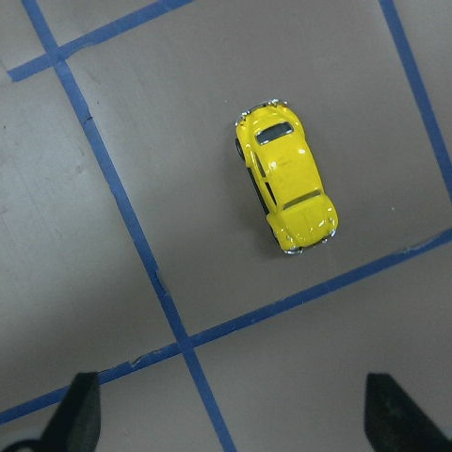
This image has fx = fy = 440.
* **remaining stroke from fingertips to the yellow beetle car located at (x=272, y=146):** 15.1 centimeters
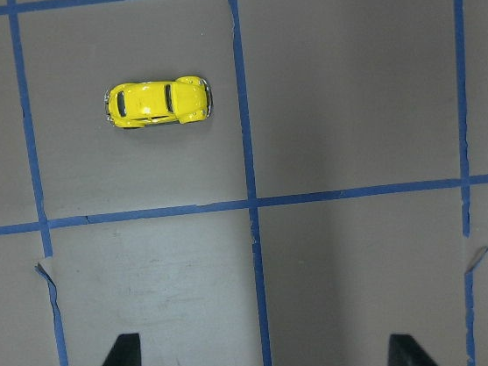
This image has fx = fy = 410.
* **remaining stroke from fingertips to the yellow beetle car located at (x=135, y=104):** 27.7 centimeters
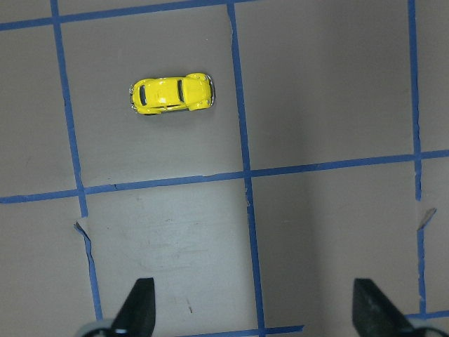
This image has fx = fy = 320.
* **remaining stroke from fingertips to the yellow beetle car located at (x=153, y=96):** 28.0 centimeters
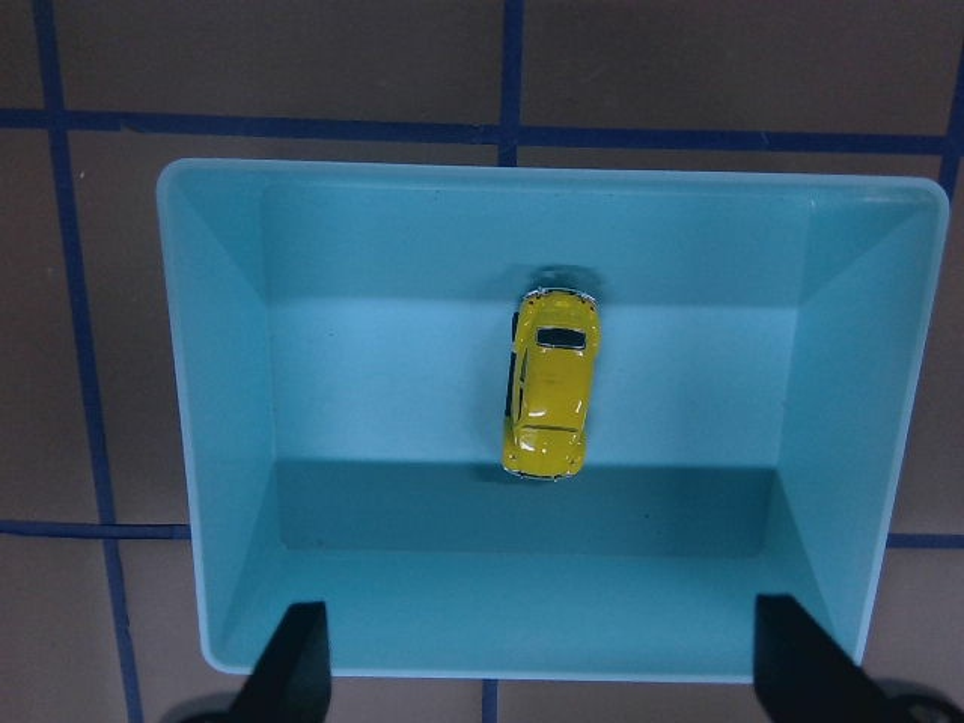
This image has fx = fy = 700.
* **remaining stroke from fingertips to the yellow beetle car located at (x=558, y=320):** 21.5 centimeters
